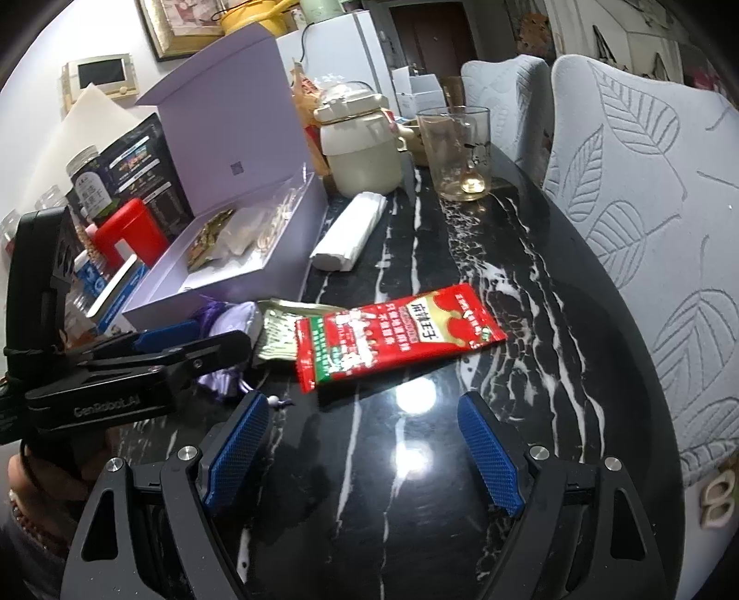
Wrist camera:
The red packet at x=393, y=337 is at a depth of 17.8 cm.
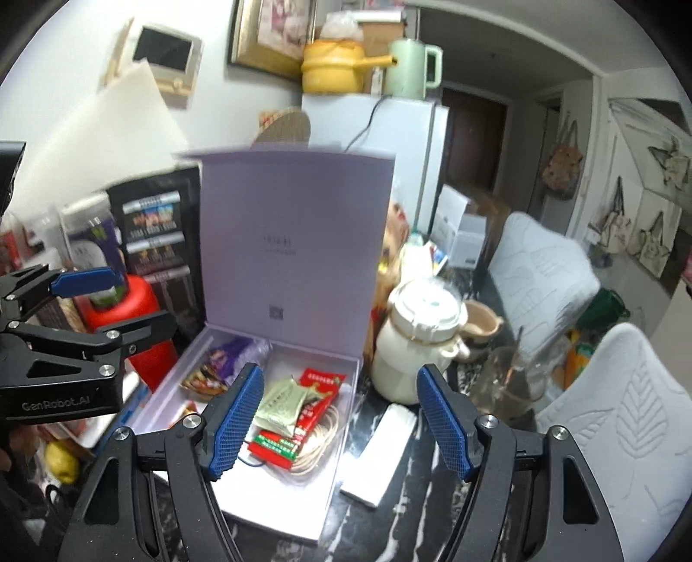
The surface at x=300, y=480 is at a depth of 23.5 cm.
